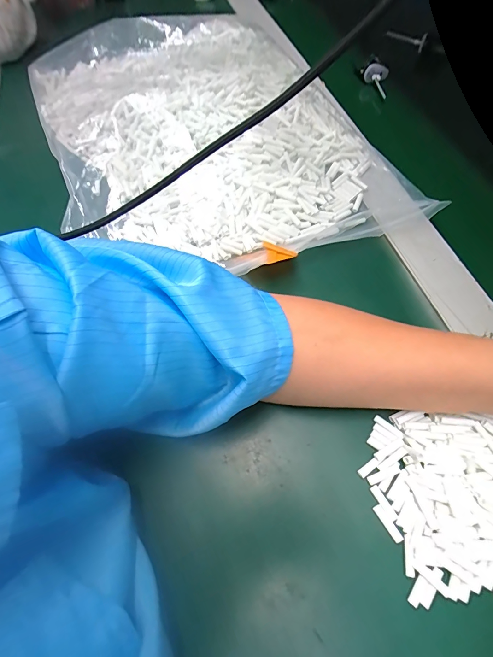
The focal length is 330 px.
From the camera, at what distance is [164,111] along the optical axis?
14.80 inches

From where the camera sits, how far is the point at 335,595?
205mm

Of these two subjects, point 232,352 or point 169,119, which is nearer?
point 232,352

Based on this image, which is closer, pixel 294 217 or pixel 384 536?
pixel 384 536

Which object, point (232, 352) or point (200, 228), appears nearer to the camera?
point (232, 352)

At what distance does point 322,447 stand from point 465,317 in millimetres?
168

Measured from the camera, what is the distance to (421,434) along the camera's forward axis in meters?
0.237

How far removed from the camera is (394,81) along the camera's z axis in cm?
46.2

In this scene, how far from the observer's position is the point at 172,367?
18.5cm

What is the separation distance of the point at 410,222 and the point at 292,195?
0.394ft

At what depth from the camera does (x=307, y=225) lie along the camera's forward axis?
335mm

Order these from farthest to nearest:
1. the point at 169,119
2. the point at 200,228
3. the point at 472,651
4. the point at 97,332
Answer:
1. the point at 169,119
2. the point at 200,228
3. the point at 472,651
4. the point at 97,332

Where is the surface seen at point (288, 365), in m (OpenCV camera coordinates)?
(0.026, 0.023, 0.211)

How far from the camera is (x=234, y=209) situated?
33.2 centimetres

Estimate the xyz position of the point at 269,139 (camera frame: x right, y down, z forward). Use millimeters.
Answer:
(25, -206, 363)

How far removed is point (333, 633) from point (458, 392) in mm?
163

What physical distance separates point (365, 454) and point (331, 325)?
99mm

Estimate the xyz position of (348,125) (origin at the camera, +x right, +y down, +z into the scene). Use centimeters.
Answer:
(12.3, -24.5, 40.0)

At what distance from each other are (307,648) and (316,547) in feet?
0.165

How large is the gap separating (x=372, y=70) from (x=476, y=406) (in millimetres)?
472

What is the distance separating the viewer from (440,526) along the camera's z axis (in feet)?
0.686

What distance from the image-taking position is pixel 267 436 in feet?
0.808

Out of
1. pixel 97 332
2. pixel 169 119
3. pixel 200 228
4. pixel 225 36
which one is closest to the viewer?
pixel 97 332
